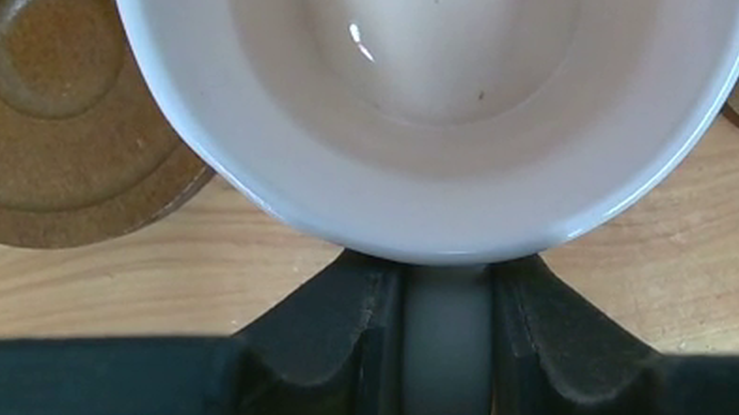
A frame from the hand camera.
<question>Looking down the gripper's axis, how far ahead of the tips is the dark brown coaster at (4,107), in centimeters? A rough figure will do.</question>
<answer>About 5 centimeters.</answer>
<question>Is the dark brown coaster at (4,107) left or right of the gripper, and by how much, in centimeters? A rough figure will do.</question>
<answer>Left: 12 centimeters.</answer>
